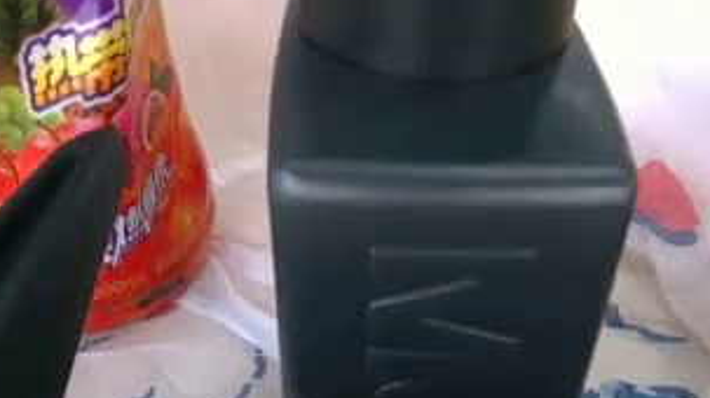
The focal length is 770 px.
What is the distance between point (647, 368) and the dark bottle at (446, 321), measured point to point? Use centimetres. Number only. 12.4
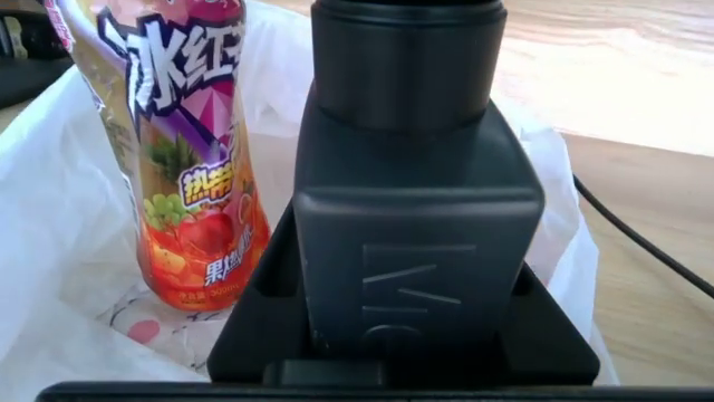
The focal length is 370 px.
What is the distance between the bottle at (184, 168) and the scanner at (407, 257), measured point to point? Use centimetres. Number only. 11.9
